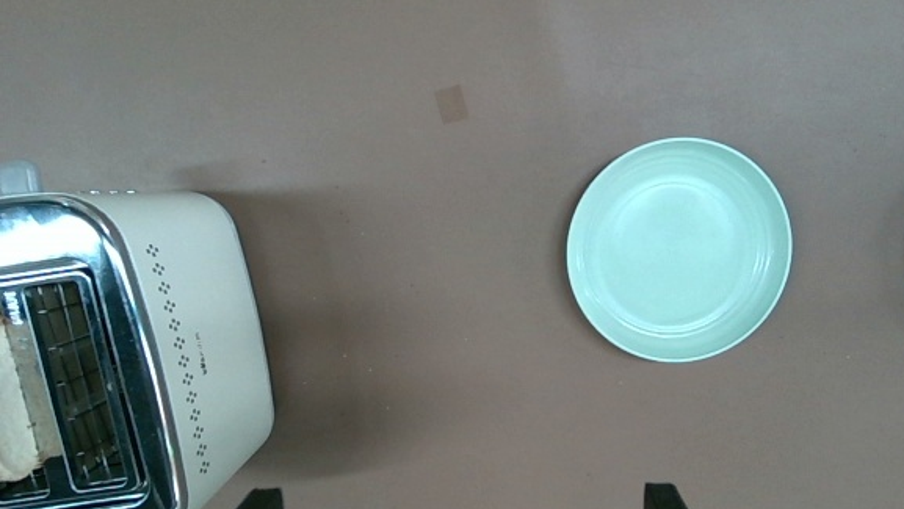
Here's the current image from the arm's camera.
### Which answer, right or left, is the mistaken side of the gripper where the toaster sits in the camera view?
right

### Gripper's trailing side when heading for the toaster, camera view: left or right?
right

